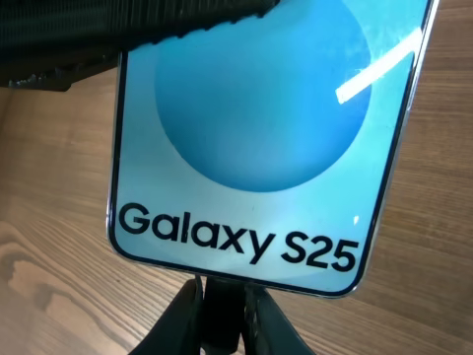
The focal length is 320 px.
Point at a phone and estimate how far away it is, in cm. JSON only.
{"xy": [264, 102], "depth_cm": 7.8}
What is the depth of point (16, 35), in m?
0.07
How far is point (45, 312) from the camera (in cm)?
51.4
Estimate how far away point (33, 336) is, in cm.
51.7
